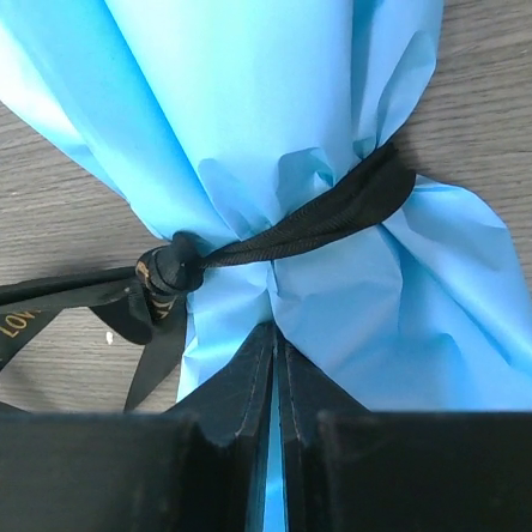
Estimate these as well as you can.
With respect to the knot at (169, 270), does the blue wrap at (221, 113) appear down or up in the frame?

Up.

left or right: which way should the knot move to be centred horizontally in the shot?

Right.

